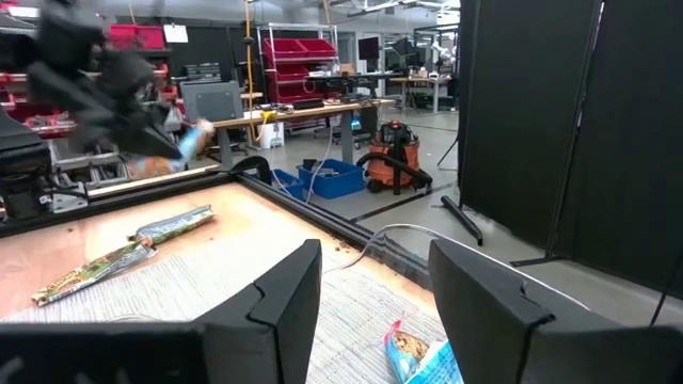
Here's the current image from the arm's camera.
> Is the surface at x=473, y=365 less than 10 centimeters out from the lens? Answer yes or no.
Yes.
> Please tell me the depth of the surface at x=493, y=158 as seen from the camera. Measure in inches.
88 inches.
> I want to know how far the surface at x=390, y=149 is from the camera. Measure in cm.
285 centimeters.
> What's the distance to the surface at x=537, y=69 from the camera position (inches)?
71 inches.
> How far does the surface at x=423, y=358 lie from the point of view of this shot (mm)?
269 millimeters.
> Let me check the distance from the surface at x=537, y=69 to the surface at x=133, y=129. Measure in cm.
195 centimeters.
